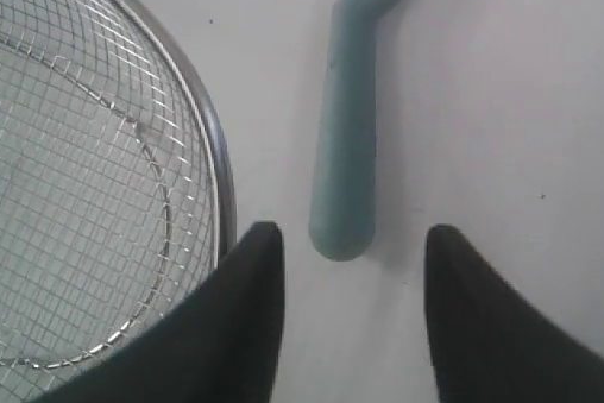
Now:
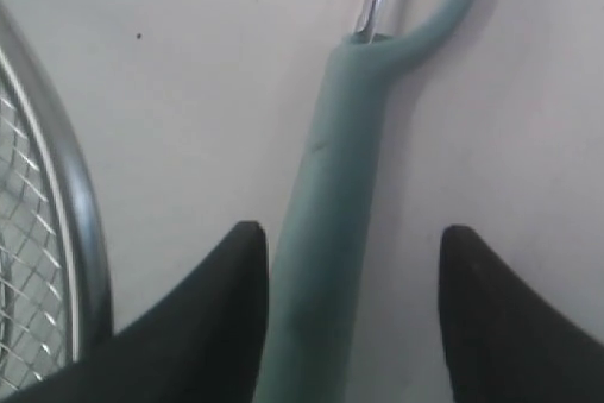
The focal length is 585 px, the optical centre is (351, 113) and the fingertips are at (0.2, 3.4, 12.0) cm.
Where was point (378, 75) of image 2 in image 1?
[366, 11]
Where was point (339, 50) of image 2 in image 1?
[338, 1]
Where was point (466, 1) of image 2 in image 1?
out of view
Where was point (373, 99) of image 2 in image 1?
[365, 28]
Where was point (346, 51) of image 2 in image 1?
[343, 0]
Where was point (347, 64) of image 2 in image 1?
[344, 8]
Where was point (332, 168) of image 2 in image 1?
[345, 78]
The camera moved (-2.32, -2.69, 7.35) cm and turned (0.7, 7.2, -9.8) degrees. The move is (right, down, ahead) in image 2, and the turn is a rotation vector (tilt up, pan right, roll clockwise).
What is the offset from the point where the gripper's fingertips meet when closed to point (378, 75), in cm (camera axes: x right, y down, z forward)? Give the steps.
Match in image 1: (366, 11)
Lens distortion: small
With the camera's turn undone = (366, 11) rotated by (-0.7, -7.2, 9.8) degrees = (309, 16)
Parallax in x = 309 - 378 = -69 px
Pixels from centre = 309 - 351 = -42 px
Depth = (focal length * move right - pixels from centre * move ahead) / parallax = (585 * (-2.32) - (-42) * 7.35) / (-69) = (-1357.2 - (-308.7)) / (-69) = -1048.5 / (-69) = 15.2 cm
Right of the camera = (x - centre x) * depth / focal length = (378 - 351) * 15.2 / 585 = 0.7 cm
Down from the camera = (y - centre y) * depth / focal length = (75 - 113) * 15.2 / 585 = -1.0 cm
Offset = (right, down, depth) - fingertips = (0.7, -1.0, 15.2) - (0.2, 3.4, 12.0) = (0.5, -4.4, 3.2) cm
Between the fingers? no
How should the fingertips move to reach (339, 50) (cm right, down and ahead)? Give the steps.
Match in image 1: (338, 1)
Lens distortion: small
With the camera's turn undone = (338, 1) rotated by (-0.7, -7.2, 9.8) degrees = (283, 1)
Parallax in x = 283 - 339 = -56 px
Pixels from centre = 283 - 351 = -68 px
Depth = (focal length * move right - pixels from centre * move ahead) / parallax = (585 * (-2.32) - (-68) * 7.35) / (-56) = (-1357.2 - (-499.8)) / (-56) = -857.4 / (-56) = 15.3 cm
Right of the camera = (x - centre x) * depth / focal length = (339 - 351) * 15.3 / 585 = -0.3 cm
Down from the camera = (y - centre y) * depth / focal length = (50 - 113) * 15.3 / 585 = -1.6 cm
Offset = (right, down, depth) - fingertips = (-0.3, -1.6, 15.3) - (0.2, 3.4, 12.0) = (-0.5, -5.0, 3.3) cm
Between the fingers? no
